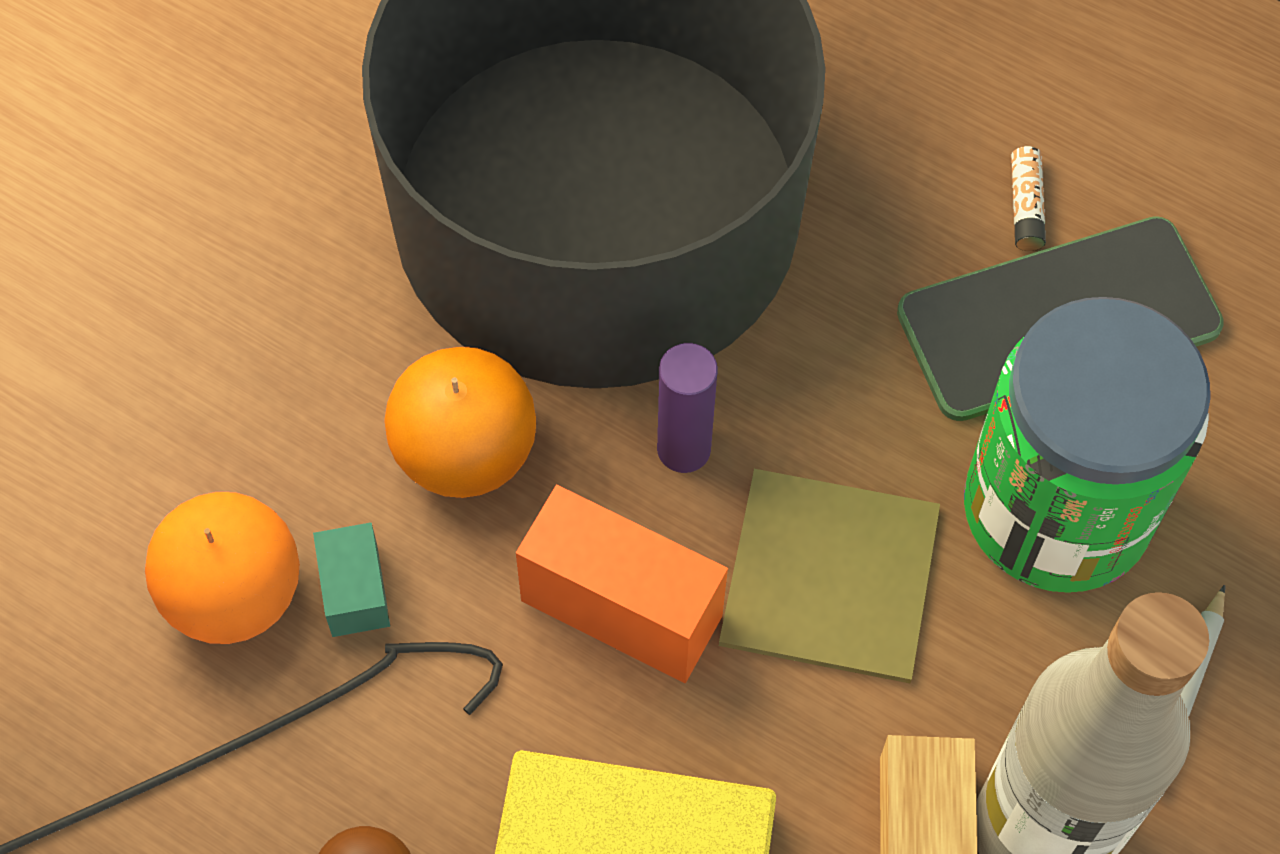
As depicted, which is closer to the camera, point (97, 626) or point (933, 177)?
point (97, 626)

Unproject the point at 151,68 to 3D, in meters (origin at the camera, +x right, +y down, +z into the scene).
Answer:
(-0.240, -0.176, 1.105)

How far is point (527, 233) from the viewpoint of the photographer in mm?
1061

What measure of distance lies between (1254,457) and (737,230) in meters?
0.268

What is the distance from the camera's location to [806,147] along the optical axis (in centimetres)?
95.2

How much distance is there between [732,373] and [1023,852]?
0.266m

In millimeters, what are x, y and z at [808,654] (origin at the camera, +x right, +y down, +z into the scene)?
(73, 98, 969)

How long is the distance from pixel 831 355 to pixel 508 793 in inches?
10.24

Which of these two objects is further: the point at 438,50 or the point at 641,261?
the point at 438,50

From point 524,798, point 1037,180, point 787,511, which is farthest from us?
point 1037,180

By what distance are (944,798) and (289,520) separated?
0.313 metres

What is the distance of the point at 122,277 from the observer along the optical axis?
105.4cm

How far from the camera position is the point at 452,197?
3.509 feet

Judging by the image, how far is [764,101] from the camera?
3.539 feet

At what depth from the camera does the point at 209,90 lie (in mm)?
1100

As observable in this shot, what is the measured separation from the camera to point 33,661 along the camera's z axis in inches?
38.23

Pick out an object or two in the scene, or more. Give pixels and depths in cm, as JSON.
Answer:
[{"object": "phone", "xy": [1021, 290], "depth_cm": 104.5}, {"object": "bottle", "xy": [1097, 738], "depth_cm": 78.3}]

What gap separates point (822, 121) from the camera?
109.5 cm
